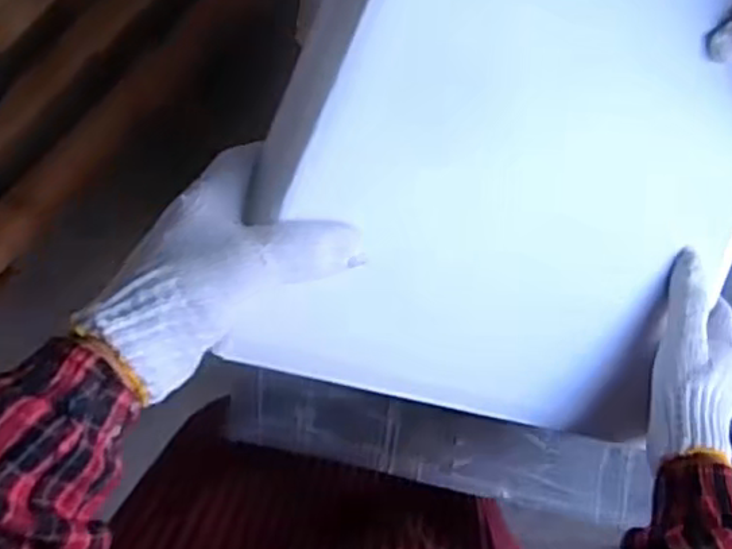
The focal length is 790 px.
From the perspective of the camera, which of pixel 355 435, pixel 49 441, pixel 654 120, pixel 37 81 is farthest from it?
pixel 37 81

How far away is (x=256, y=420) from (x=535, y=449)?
210 mm

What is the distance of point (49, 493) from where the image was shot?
0.35 metres

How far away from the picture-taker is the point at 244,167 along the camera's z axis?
0.44 m

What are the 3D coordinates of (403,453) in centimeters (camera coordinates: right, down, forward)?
(3.4, 13.3, 62.0)

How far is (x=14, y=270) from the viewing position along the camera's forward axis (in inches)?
48.74

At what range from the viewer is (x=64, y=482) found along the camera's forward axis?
35.8 centimetres

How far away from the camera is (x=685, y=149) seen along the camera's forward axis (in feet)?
1.61

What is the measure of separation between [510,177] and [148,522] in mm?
362

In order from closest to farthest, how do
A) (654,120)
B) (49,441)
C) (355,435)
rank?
1. (49,441)
2. (654,120)
3. (355,435)

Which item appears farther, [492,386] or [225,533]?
[225,533]

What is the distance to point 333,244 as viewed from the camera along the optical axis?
0.41 metres

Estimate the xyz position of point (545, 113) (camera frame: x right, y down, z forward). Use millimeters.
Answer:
(113, -100, 479)

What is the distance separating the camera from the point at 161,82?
115.8 centimetres

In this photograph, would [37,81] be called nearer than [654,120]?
No

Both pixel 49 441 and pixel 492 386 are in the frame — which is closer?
pixel 49 441

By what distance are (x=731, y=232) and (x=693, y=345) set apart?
0.10 m

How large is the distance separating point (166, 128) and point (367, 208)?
0.79 m

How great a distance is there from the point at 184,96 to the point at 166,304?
83.5cm

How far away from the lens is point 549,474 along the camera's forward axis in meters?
0.61

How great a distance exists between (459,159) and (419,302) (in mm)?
89

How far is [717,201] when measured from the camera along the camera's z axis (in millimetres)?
505

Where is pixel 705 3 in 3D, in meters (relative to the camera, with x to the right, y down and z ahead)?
(0.211, -0.170, 0.451)
